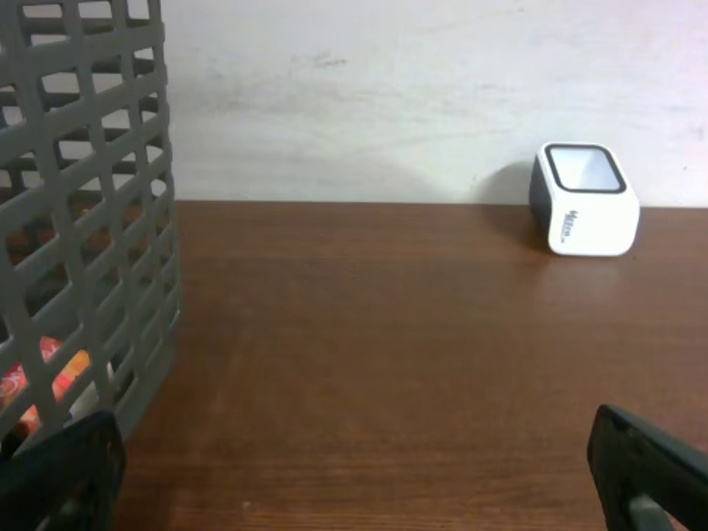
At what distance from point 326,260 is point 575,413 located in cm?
27.3

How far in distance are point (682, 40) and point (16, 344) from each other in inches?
26.10

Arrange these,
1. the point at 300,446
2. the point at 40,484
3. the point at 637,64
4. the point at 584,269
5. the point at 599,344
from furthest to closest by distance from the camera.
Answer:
the point at 637,64, the point at 584,269, the point at 599,344, the point at 300,446, the point at 40,484

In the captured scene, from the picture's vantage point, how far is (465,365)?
0.362m

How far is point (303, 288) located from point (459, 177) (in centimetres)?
27.7

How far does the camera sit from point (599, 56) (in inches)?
21.09

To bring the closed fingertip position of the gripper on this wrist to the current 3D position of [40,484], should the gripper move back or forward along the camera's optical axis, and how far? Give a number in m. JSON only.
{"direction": "back", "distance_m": 0.024}

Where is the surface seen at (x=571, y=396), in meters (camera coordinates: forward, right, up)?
(0.334, 0.153, -0.092)

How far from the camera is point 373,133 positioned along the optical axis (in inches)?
23.17

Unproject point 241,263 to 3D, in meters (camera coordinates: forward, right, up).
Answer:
(0.491, -0.115, 0.002)

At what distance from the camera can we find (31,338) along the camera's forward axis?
18.0 cm

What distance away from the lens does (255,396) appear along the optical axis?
33.2 centimetres

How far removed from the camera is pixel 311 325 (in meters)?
0.403

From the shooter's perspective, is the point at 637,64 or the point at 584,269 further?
the point at 637,64

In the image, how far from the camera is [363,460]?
0.287 metres

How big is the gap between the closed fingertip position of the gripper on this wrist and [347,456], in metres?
0.212

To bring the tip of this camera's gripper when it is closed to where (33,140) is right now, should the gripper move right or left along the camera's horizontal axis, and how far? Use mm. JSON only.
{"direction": "left", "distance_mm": 113}

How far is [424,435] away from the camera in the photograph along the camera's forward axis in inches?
11.96

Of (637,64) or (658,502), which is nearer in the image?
(658,502)

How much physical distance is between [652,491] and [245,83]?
577mm

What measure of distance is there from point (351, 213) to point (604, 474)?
52.1 centimetres

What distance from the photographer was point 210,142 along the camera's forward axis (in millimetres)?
601

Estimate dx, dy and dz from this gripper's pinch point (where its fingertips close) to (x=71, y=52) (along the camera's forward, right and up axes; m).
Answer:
(0.088, -0.108, 0.115)

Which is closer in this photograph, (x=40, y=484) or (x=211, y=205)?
(x=40, y=484)

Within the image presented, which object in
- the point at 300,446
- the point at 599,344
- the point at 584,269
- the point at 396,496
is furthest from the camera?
the point at 584,269

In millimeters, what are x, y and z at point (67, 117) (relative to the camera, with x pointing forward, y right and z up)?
(186, -112, 58)

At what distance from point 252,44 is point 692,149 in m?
0.547
